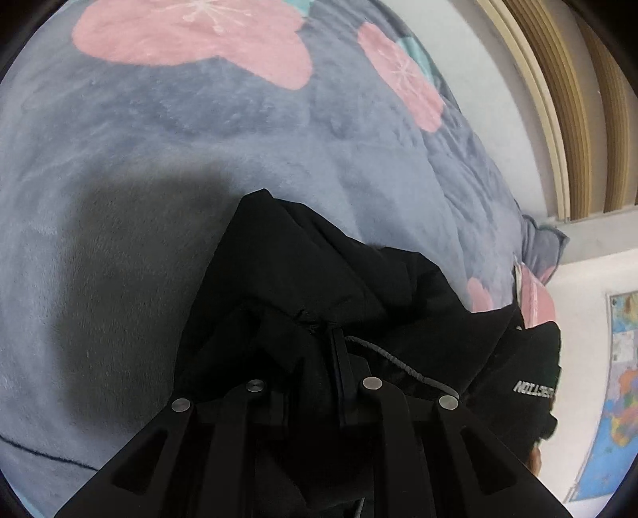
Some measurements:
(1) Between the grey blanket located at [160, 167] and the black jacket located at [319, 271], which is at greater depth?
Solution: The black jacket
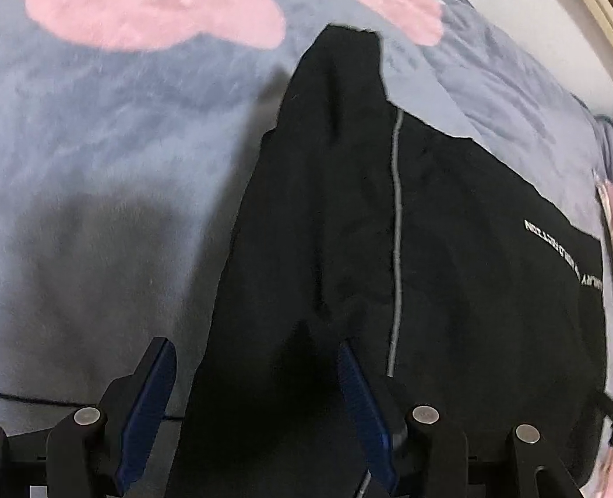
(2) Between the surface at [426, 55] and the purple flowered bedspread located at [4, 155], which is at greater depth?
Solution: The surface at [426, 55]
